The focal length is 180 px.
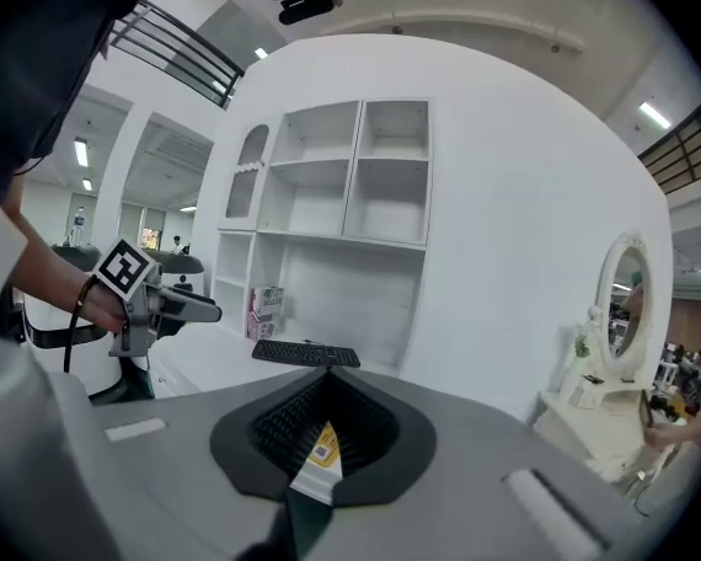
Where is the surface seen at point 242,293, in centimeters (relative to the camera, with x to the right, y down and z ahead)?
(-65.0, 8.0, 101.1)

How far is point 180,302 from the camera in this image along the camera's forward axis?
196 mm

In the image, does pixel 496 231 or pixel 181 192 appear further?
pixel 181 192

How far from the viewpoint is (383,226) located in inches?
32.70

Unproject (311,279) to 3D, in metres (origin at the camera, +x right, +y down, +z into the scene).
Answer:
(-0.204, -0.003, 0.961)

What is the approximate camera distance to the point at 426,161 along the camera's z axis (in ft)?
1.82

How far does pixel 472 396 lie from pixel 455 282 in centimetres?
53.8

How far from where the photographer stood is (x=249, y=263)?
29.35 inches

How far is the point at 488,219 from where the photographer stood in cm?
67.0

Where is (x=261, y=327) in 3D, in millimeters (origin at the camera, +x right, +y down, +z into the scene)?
(-409, 221, 781)

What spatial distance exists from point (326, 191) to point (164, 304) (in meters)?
0.88

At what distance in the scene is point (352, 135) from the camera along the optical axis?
84.2 cm

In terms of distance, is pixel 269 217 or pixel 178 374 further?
pixel 269 217

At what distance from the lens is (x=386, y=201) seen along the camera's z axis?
0.82 m

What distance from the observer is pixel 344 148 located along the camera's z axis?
857 mm

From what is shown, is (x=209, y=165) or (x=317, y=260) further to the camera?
(x=209, y=165)

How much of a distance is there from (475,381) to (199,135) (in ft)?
9.73

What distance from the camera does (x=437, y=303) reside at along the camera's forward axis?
2.437 ft

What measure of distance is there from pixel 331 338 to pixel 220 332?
1.818 ft

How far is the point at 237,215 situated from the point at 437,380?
1.19m

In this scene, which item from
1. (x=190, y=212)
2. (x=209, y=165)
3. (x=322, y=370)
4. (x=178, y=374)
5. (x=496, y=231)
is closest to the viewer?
(x=322, y=370)

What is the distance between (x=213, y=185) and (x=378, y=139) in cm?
147.7

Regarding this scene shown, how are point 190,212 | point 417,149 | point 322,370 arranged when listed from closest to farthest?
point 322,370 < point 417,149 < point 190,212
